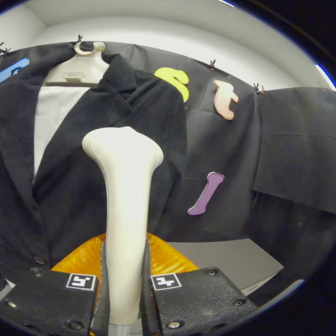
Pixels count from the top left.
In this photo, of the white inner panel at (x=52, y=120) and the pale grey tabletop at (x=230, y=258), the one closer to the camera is the white inner panel.
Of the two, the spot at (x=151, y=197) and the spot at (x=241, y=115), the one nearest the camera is the spot at (x=151, y=197).
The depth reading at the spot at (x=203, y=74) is 75.8 centimeters.
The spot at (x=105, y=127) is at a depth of 19.2 centimeters.
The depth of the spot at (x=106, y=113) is 19.3 centimeters.
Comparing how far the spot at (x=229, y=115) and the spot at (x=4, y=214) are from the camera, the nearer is the spot at (x=4, y=214).
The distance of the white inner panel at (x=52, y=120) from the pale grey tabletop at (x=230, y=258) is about 67.0 centimeters.
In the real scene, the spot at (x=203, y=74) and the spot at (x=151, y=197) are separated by 88.4 centimeters, point to point.
